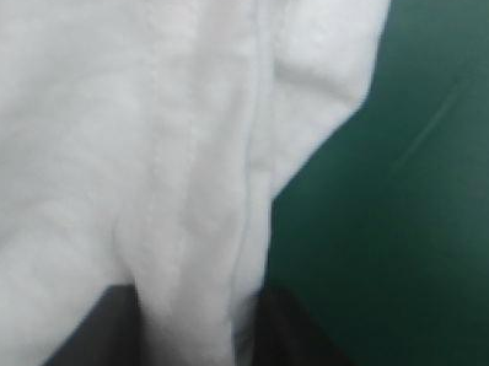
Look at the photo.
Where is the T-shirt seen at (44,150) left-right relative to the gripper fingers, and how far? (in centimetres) Left by 3.1 centimetres.
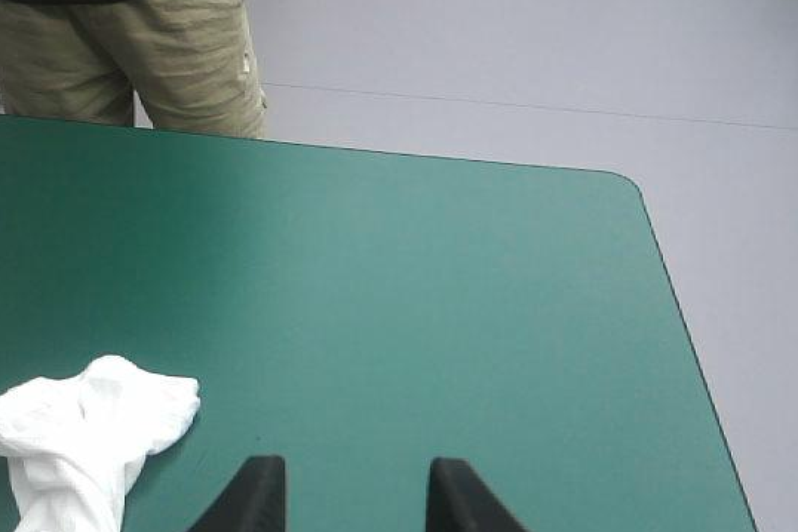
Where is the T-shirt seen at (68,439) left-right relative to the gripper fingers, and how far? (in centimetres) Left by 17.6 centimetres.
